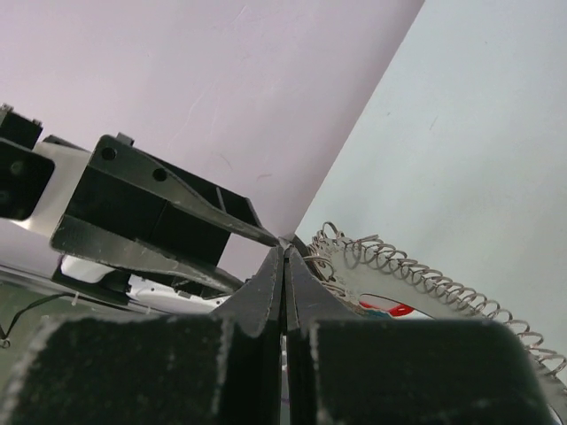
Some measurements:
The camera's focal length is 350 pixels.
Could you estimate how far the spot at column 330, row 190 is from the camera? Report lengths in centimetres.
Estimated at 77.1 cm.
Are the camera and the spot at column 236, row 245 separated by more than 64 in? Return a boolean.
false
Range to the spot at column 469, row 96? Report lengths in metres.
The spot at column 469, row 96 sits about 0.528 m away.
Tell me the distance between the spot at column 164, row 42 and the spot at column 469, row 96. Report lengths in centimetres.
Approximately 55.9 cm.
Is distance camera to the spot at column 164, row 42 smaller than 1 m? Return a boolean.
true
